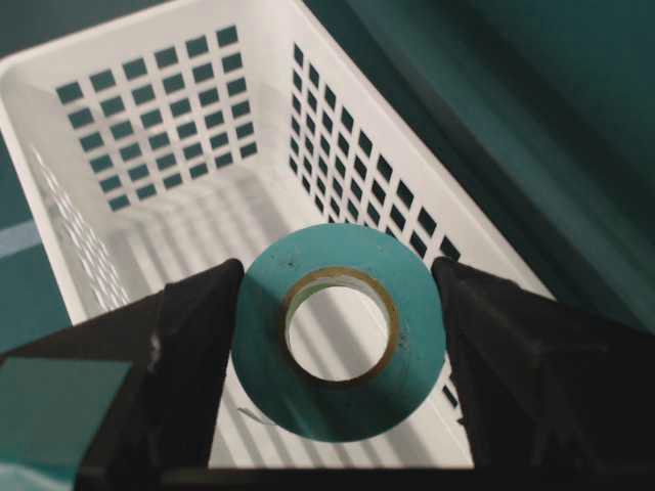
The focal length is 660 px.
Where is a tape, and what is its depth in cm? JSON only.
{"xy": [338, 413], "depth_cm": 13.8}
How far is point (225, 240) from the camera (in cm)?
37.3
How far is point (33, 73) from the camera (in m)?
0.28
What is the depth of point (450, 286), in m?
0.14
